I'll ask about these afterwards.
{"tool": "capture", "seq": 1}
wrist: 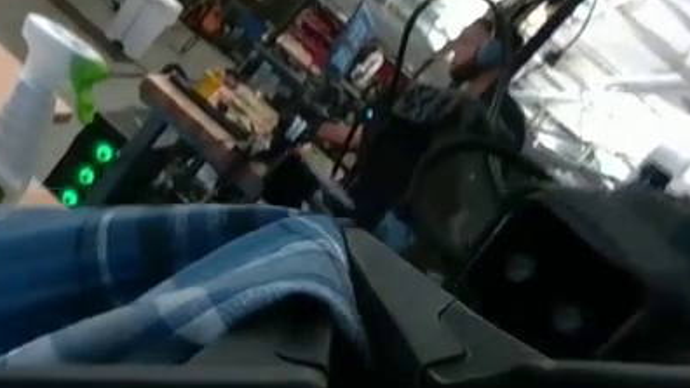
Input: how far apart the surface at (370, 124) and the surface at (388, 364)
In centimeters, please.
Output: Roughly 57.1 cm
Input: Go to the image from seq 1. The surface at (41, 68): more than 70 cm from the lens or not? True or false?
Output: False
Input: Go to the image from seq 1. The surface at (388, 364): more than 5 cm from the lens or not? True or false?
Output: True
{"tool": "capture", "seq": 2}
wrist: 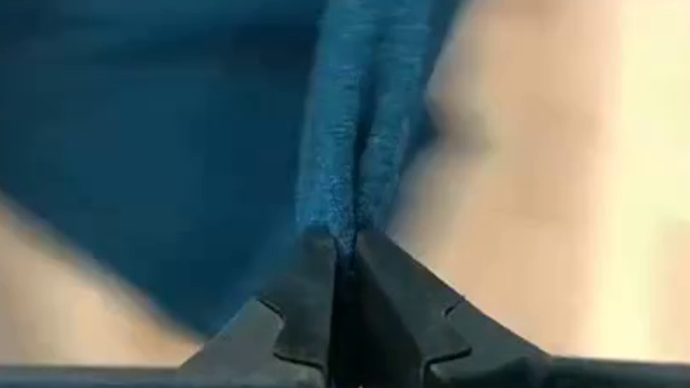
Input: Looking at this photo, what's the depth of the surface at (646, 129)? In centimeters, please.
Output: Roughly 30.2 cm
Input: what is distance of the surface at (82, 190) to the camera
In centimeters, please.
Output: Roughly 18.6 cm
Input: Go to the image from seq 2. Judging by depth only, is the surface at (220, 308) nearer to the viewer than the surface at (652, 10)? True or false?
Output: True
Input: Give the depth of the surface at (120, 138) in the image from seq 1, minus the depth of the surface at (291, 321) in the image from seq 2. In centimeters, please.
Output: 195.5 cm
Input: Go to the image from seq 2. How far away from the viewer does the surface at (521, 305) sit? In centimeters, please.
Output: Roughly 25.9 cm
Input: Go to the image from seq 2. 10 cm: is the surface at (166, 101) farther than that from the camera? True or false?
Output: True
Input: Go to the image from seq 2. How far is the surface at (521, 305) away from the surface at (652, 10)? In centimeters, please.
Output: Roughly 18.0 cm
